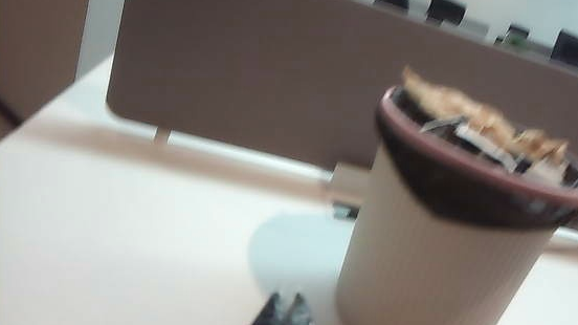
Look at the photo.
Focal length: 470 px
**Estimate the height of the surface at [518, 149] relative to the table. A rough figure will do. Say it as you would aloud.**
two hundred sixty-five millimetres

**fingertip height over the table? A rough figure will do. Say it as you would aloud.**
three hundred twenty millimetres

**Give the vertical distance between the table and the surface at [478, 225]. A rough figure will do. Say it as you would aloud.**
two hundred six millimetres

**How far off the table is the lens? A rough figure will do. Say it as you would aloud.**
three hundred eighty-five millimetres

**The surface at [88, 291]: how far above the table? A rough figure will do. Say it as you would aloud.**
zero millimetres

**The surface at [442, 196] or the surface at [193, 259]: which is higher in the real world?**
the surface at [442, 196]

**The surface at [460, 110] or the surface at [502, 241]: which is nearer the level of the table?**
the surface at [502, 241]

